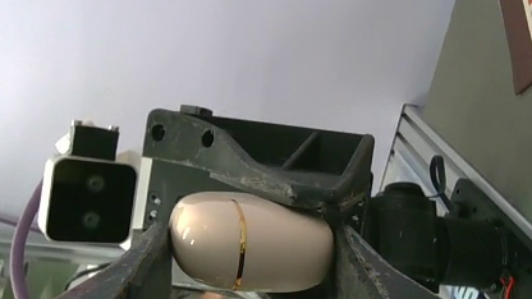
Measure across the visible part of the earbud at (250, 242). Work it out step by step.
True span ≈ 2.5 cm
Edge pixels: (248, 290), (253, 196)
Apparent span = √((253 - 248)² + (290 - 196)²) = 94 px
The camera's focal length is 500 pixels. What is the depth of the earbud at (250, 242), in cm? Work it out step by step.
Depth = focal length × true span / apparent span = 500 × 2.5 / 94 = 13.3 cm
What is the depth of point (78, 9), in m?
0.622
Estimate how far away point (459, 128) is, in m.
0.568
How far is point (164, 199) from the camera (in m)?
0.231
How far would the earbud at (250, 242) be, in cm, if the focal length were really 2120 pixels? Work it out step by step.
Depth = focal length × true span / apparent span = 2120 × 2.5 / 94 = 56.4 cm
